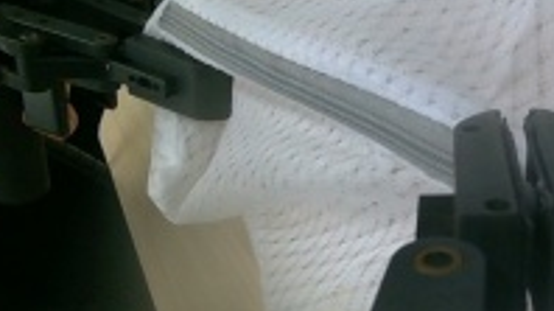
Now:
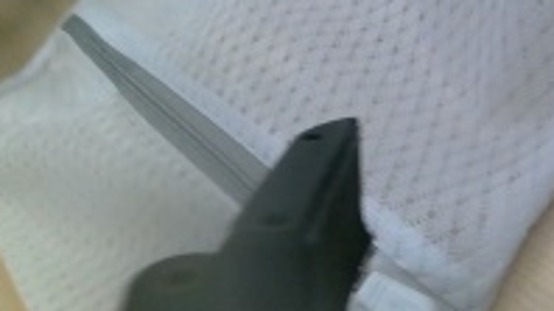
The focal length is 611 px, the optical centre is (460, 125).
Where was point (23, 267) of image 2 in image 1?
out of view
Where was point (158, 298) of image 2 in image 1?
on the gripper
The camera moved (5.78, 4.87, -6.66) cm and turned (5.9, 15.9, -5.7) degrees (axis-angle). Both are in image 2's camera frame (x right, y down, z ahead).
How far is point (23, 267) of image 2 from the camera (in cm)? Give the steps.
Match in image 1: out of view, so can't triangulate
Estimated depth ≈ 23.8 cm
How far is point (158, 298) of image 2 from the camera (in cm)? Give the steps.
Match in image 1: it moves with the camera, so can't triangulate
Estimated depth ≈ 6.5 cm
